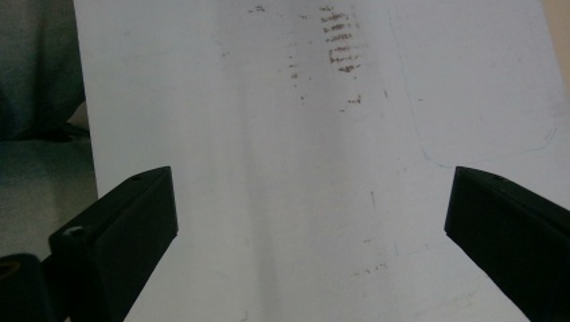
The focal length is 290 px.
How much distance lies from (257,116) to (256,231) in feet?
0.342

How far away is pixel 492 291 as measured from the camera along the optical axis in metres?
0.292

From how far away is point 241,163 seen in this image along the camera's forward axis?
0.262 m

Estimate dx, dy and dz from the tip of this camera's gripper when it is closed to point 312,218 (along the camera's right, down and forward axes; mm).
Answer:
(17, 46, 155)

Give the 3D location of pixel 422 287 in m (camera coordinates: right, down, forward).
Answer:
(0.132, 0.122, 0.278)

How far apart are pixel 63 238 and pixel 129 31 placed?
25.7 cm

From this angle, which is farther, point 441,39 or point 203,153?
point 441,39

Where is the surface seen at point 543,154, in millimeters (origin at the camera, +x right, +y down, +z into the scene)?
(289, -6, 323)

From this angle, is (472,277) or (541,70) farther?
(541,70)

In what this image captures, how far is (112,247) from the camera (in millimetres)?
63

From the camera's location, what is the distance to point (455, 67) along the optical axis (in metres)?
0.315

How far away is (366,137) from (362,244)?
103 millimetres

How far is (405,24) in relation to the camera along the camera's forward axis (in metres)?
0.309

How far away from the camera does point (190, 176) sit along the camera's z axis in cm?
25.2

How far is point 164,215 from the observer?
8.8 cm

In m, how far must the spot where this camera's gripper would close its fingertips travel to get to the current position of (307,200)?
0.159

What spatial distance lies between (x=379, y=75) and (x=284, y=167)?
13.7cm

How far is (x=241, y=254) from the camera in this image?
252 millimetres

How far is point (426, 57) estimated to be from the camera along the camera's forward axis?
310mm

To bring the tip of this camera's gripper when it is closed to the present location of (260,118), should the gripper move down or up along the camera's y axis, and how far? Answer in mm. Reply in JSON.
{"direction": "up", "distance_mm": 45}

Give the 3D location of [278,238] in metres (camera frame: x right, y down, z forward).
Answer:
(-0.005, 0.069, 0.260)

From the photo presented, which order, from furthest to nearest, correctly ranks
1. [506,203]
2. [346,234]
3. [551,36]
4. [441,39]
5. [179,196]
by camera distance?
[551,36] > [441,39] > [346,234] > [179,196] > [506,203]

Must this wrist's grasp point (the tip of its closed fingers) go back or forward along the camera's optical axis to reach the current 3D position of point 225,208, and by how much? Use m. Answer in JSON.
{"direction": "forward", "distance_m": 0.142}

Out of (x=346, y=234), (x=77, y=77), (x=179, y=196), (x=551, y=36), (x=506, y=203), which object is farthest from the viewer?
(x=77, y=77)

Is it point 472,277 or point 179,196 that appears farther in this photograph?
point 472,277

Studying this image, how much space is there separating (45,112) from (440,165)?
1.678 feet

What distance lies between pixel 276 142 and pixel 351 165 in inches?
2.98
